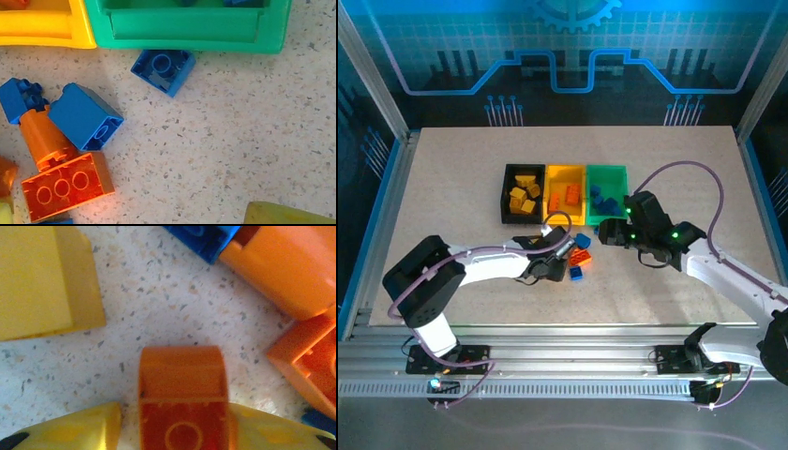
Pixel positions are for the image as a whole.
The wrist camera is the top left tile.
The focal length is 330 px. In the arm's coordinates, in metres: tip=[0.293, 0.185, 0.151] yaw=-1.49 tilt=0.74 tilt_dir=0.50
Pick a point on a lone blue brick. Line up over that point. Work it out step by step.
Lone blue brick: pixel (164, 69)
Where the gripper would land: (197, 188)
Offset right in the picture ≈ -0.016 m
Offset up in the picture ≈ 0.080 m
Picture right, in the arm's axes = (cos(yaw), sin(yaw)) = (cos(-1.49), sin(-1.49)) = (0.081, -0.997)
Picture up, in the arm's axes = (-sin(yaw), cos(yaw)) = (0.997, 0.081)
Move = offset right × picture right + offset up × picture up = -0.016 × (0.081, -0.997) + 0.080 × (0.997, 0.081) = (0.078, 0.022) m
New position = tip + move = (0.293, 0.185) + (0.078, 0.022) = (0.371, 0.207) m
Length of the move = √(0.078² + 0.022²) = 0.081 m
Lined up to begin with (within 0.02 m)? 0.081 ≥ 0.02, so no
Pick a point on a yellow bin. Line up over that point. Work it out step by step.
Yellow bin: pixel (22, 29)
Where the gripper would land: (197, 188)
Offset right in the picture ≈ -0.118 m
Offset up in the picture ≈ 0.117 m
Picture right, in the arm's axes = (cos(yaw), sin(yaw)) = (cos(-1.49), sin(-1.49)) = (0.081, -0.997)
Picture up, in the arm's axes = (-sin(yaw), cos(yaw)) = (0.997, 0.081)
Move = offset right × picture right + offset up × picture up = -0.118 × (0.081, -0.997) + 0.117 × (0.997, 0.081) = (0.107, 0.127) m
New position = tip + move = (0.293, 0.185) + (0.107, 0.127) = (0.400, 0.312) m
Length of the move = √(0.107² + 0.127²) = 0.166 m
Lined up to begin with (within 0.02 m)? 0.166 ≥ 0.02, so no
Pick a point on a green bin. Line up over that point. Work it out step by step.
Green bin: pixel (188, 25)
Where the gripper would land: (197, 188)
Offset right in the picture ≈ 0.005 m, ignoring height (the point only appears left of the landing spot because of the viewpoint)
Offset up in the picture ≈ 0.099 m
Picture right, in the arm's axes = (cos(yaw), sin(yaw)) = (cos(-1.49), sin(-1.49)) = (0.081, -0.997)
Picture up, in the arm's axes = (-sin(yaw), cos(yaw)) = (0.997, 0.081)
Move = offset right × picture right + offset up × picture up = 0.005 × (0.081, -0.997) + 0.099 × (0.997, 0.081) = (0.099, 0.003) m
New position = tip + move = (0.293, 0.185) + (0.099, 0.003) = (0.392, 0.188) m
Length of the move = √(0.099² + 0.003²) = 0.099 m
Lined up to begin with (within 0.02 m)? 0.099 ≥ 0.02, so no
